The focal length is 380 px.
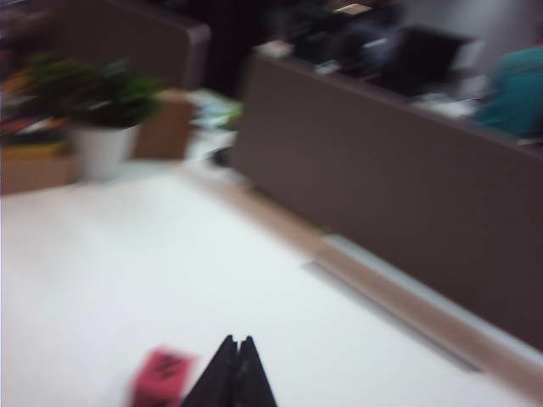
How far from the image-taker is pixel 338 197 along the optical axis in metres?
0.860

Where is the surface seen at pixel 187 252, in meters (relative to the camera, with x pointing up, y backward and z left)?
(-0.097, -0.751, 0.174)

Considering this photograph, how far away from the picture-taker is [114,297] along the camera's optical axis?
0.605m

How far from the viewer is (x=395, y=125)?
29.04 inches

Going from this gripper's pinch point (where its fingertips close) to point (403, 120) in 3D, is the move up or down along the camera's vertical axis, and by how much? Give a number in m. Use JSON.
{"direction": "up", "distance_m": 0.191}

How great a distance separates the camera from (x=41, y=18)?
1369mm

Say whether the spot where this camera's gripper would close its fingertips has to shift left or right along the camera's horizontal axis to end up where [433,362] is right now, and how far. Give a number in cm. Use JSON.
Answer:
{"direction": "right", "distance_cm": 26.9}

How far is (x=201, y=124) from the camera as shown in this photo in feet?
4.813

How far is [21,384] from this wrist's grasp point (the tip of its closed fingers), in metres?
0.491

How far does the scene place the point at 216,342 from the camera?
57.5 centimetres

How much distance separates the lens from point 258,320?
0.634 metres

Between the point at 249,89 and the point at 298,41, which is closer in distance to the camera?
the point at 249,89

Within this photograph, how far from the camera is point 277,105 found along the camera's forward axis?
924 mm

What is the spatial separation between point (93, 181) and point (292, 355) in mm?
618

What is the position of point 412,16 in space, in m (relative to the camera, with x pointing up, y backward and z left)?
(2.084, -4.347, -1.528)

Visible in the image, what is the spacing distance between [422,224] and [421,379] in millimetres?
279

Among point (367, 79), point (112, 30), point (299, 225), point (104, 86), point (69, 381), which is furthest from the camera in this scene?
point (367, 79)

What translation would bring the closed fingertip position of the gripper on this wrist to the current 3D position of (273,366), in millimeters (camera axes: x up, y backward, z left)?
(-201, -465, -5)

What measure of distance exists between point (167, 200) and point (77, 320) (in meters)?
0.397

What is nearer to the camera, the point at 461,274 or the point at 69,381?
the point at 69,381

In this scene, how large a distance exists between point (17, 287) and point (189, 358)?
33.4cm

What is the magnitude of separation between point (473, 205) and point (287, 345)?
1.308 ft

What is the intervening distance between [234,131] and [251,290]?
0.512m

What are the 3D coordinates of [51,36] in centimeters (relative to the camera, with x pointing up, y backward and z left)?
(59.4, -138.8, 80.8)

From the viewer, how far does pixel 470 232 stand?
69.0 cm

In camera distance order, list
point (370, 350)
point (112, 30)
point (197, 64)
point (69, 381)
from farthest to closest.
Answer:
point (112, 30)
point (197, 64)
point (370, 350)
point (69, 381)

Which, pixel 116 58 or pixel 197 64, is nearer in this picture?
pixel 197 64
